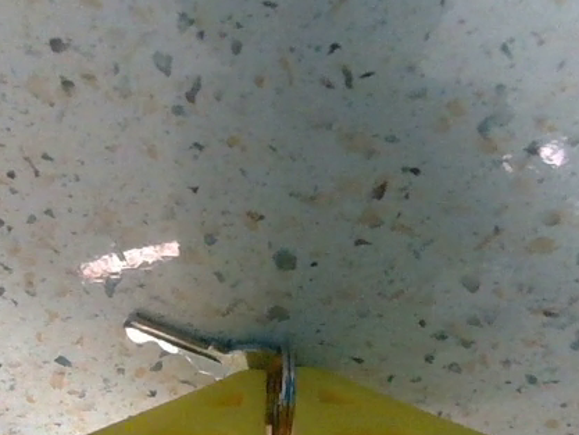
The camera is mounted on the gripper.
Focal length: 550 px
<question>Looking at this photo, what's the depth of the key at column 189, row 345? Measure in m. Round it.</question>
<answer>0.09 meters</answer>
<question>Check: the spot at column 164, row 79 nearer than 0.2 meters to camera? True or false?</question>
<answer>true</answer>
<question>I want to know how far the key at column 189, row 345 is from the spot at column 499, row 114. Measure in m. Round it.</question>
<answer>0.06 meters</answer>
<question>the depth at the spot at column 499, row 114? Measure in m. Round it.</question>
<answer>0.07 meters</answer>
